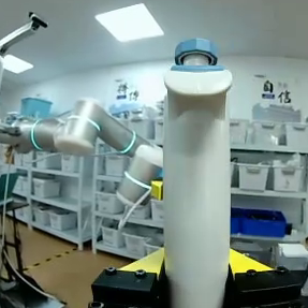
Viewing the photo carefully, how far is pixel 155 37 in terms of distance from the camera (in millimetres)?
2502

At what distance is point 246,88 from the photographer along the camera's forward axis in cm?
251.9

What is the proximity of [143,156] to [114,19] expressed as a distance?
2150 mm

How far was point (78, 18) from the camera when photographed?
2.145 m

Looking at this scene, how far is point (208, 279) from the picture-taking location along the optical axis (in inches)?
3.51

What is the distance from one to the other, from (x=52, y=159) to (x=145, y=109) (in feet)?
5.505

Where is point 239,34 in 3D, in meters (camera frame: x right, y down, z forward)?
(0.895, -1.362, 2.161)

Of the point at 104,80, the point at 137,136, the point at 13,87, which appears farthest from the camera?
the point at 13,87

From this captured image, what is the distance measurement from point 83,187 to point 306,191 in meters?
2.848

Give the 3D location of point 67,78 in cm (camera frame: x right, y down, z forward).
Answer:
(-162.6, -135.7, 377.3)

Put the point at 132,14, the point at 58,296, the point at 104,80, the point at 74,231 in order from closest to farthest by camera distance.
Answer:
1. the point at 58,296
2. the point at 132,14
3. the point at 74,231
4. the point at 104,80

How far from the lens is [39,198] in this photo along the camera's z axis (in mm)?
3059

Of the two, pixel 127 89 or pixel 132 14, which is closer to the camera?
pixel 132 14

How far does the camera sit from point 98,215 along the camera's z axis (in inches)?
100.27

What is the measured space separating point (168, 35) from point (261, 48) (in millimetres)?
1141

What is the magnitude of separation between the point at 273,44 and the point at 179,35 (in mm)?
1107

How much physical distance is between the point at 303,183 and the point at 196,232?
2547 mm

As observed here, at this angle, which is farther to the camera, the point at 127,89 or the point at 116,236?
the point at 127,89

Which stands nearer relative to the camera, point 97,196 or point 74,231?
point 97,196

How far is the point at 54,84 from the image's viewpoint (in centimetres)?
391.7

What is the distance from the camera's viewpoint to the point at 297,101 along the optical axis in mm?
2251

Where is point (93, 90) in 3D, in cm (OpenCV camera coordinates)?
(-98.5, -100.4, 345.2)

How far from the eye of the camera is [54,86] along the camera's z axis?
12.811 ft
